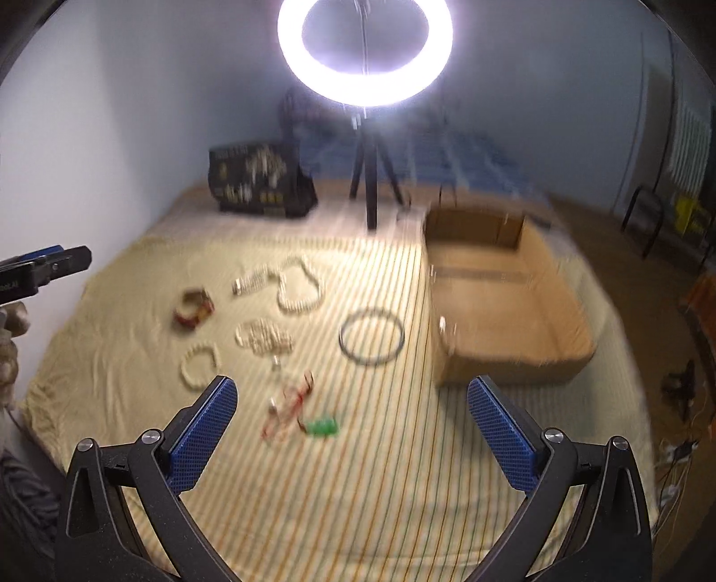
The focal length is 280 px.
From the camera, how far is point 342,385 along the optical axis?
0.836 feet

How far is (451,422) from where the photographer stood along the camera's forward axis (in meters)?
0.220

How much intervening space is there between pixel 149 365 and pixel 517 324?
17.84 inches

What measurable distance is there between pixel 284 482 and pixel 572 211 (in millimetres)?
1925

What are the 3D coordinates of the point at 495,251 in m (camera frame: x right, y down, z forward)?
(0.221, -0.071, 0.382)

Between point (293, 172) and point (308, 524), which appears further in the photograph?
point (293, 172)

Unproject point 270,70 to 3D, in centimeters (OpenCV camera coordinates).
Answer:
(-34.7, -97.0, 83.7)

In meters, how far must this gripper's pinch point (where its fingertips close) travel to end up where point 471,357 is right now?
0.113

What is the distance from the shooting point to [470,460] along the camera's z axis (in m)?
0.192

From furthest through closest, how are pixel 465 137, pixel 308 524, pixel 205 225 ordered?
pixel 465 137
pixel 205 225
pixel 308 524

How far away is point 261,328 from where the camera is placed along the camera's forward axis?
30.8 cm

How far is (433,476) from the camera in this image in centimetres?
18.6

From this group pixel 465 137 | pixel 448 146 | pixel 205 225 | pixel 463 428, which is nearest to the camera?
pixel 463 428

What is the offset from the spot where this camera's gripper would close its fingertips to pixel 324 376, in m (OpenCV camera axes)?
(-0.028, 0.041, 0.133)

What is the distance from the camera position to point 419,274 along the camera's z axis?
0.361 meters

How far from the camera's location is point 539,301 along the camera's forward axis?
0.992 ft

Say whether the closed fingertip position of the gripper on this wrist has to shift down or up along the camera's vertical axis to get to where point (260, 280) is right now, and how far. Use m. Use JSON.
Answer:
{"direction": "up", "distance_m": 0.060}

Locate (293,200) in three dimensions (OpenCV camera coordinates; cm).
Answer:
(-10.5, -17.2, 46.2)

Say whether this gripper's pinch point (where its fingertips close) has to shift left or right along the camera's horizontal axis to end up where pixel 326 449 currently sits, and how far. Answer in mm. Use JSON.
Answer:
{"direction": "left", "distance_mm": 24}

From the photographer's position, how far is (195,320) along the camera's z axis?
0.307 m

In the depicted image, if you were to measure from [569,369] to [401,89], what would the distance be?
423mm

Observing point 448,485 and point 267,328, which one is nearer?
point 448,485

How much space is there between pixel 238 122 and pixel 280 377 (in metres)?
0.934

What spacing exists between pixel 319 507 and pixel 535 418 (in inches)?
8.45

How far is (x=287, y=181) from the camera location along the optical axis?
444 millimetres

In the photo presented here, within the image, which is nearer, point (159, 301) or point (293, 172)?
point (159, 301)

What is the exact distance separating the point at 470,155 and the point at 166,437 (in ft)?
3.623
